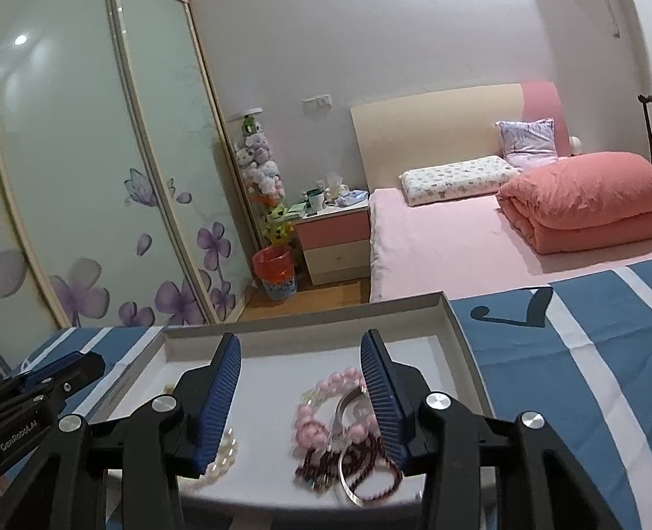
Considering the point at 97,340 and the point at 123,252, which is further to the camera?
the point at 123,252

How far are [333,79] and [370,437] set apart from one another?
6.925 ft

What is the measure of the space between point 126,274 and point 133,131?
0.68 meters

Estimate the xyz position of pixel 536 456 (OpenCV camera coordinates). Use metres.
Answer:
(0.050, 0.045, 0.056)

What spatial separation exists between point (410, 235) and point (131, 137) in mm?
1329

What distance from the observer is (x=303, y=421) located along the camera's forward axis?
0.767 feet

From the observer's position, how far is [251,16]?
1.73 metres

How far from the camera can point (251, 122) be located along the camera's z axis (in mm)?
1906

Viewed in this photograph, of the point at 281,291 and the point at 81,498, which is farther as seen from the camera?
the point at 281,291

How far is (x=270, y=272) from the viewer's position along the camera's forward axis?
6.445 feet

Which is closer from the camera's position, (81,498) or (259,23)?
(81,498)

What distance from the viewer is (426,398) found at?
3.12 inches

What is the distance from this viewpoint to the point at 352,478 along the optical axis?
0.595ft

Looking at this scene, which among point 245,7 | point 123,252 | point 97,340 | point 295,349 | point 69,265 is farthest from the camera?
point 245,7

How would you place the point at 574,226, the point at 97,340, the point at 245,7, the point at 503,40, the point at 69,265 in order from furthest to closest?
the point at 245,7 > the point at 503,40 > the point at 69,265 > the point at 574,226 > the point at 97,340

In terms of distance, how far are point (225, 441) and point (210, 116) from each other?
2183 mm

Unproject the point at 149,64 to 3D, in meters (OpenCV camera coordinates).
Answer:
(-0.923, -1.073, 1.334)

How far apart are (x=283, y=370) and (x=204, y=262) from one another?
153.0cm

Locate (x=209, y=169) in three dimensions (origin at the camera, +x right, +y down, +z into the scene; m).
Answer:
(-0.711, -0.590, 1.881)

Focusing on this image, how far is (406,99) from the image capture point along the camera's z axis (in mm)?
1811

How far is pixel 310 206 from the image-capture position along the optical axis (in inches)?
80.98

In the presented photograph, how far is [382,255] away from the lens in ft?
4.05

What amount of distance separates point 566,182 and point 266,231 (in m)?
1.76
